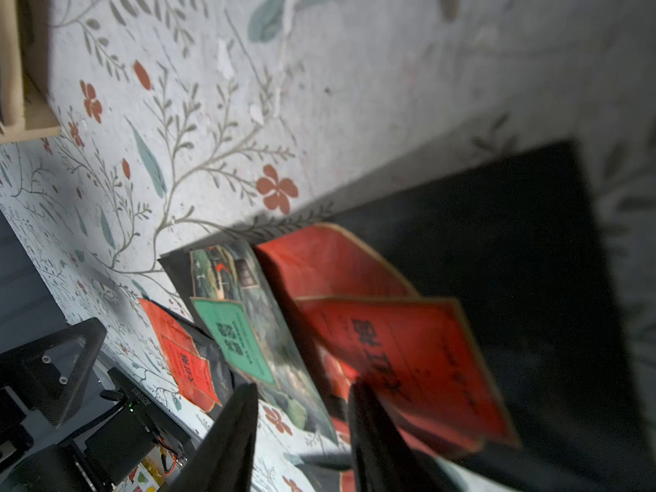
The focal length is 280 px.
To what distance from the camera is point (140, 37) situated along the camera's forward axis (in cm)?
8.3

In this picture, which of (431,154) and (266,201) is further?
(266,201)

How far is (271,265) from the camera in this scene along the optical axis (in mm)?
93

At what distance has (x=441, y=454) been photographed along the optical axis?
0.091m

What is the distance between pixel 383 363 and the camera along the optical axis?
0.284 feet

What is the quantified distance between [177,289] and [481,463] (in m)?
0.143

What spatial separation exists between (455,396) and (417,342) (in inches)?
0.68

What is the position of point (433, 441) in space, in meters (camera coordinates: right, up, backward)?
(0.033, -0.057, -0.090)

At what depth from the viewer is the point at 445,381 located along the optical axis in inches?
3.05

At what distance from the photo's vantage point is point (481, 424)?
0.078m

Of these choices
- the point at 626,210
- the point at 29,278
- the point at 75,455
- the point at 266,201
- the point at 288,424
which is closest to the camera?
the point at 626,210

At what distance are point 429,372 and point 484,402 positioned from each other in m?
0.014

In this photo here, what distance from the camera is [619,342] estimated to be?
0.055 m

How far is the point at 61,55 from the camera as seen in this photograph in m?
0.111

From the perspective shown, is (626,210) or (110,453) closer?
(626,210)

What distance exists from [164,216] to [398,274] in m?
0.108

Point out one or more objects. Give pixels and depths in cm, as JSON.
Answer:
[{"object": "orange-red packet", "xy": [392, 340], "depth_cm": 8.1}]

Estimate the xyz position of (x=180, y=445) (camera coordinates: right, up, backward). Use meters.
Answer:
(-0.164, -0.206, -0.296)
